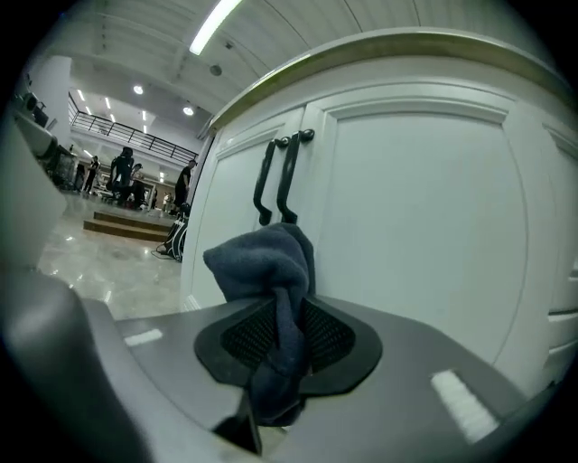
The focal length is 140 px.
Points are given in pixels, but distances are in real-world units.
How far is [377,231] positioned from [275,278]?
8.4cm

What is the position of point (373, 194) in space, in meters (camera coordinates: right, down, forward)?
(0.066, -0.027, 0.098)

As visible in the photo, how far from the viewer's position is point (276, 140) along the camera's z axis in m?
0.15

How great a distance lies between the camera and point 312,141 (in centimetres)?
13.7

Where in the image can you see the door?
(424, 236)

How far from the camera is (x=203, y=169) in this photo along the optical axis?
0.33m

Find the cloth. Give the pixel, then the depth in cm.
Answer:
(268, 270), 9.4 cm

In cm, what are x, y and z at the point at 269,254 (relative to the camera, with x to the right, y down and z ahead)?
(-1.6, 1.9, 9.7)

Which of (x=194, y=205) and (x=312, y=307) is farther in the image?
(x=194, y=205)

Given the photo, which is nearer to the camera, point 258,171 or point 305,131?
point 305,131

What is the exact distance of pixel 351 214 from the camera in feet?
0.35

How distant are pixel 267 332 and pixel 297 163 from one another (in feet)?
0.53

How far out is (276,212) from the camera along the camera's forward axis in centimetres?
14.8

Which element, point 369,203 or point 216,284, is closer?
point 369,203

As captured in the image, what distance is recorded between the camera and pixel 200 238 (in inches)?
10.67

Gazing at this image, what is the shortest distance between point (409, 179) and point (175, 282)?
110.6 centimetres

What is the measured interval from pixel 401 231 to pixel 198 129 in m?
6.64

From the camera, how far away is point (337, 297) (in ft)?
0.33

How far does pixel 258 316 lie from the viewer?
7.4cm
